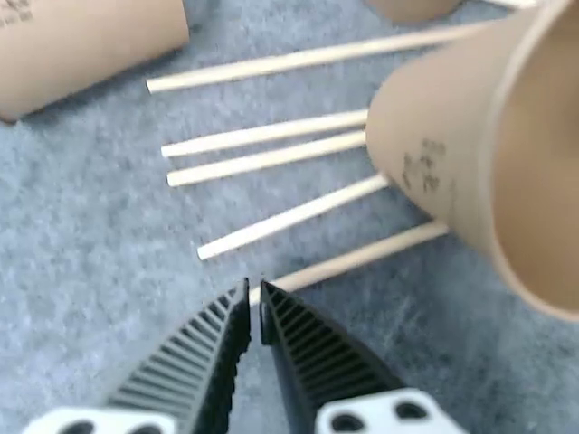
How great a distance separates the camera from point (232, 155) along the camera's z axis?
6.06 inches

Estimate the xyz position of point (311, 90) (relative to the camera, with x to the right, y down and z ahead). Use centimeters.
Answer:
(1.2, -4.8, 16.1)

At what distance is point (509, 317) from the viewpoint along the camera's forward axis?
0.152 metres

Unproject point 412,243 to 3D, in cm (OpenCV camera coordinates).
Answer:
(4.9, 1.2, 15.4)

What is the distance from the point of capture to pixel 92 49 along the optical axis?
140 millimetres

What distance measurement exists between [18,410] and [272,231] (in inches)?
4.02

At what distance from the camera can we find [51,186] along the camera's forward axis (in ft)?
0.493

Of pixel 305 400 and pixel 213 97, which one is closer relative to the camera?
pixel 305 400

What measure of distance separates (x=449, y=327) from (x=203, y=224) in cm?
9.7

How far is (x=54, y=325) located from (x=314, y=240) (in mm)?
93

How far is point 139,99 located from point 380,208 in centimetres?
10.0

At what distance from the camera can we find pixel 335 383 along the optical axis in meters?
0.084

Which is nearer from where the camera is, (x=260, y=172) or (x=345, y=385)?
(x=345, y=385)

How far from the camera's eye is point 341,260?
150 millimetres

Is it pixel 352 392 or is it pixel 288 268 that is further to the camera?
pixel 288 268

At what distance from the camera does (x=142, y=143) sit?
15.4 centimetres

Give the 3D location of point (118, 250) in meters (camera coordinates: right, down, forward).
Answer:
(-0.057, 0.013, 0.145)

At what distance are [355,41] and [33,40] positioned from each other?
0.115 m

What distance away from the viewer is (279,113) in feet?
0.519

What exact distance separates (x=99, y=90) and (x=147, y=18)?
3.5 centimetres

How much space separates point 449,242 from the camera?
157mm
